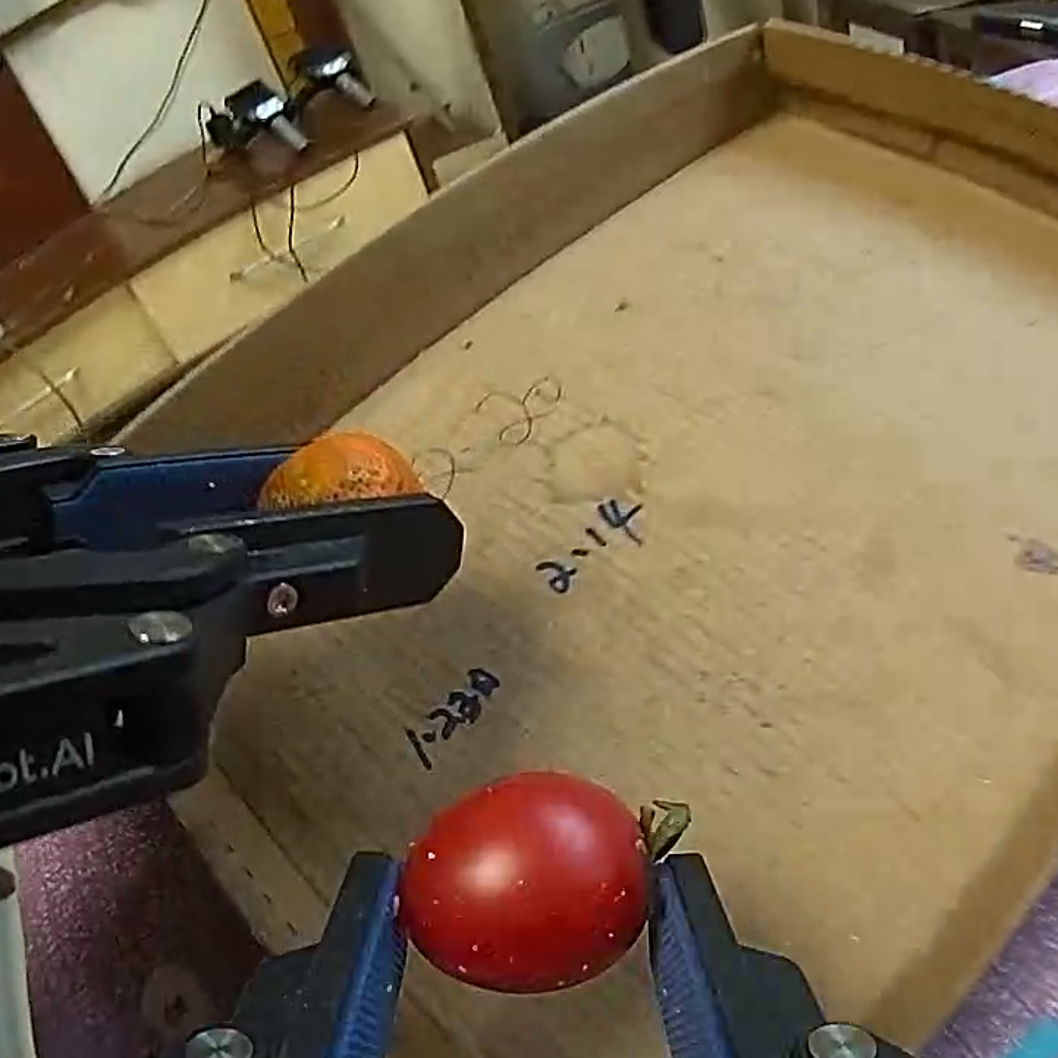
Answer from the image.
**Setting something down next to the orange @ x=347, y=467 but not between the red tomato @ x=526, y=878 and the orange @ x=347, y=467, which side of the orange @ x=347, y=467 should it go, right or left?
(1) left
(2) right**
(1) left

**Of left or right, which half of the picture lacks the orange @ x=347, y=467?
(1) left
(2) right**
(2) right

**Should the camera swing right or left to carry the shallow cardboard tray @ x=876, y=388 away from the centre of the view?
(1) left
(2) right**
(1) left

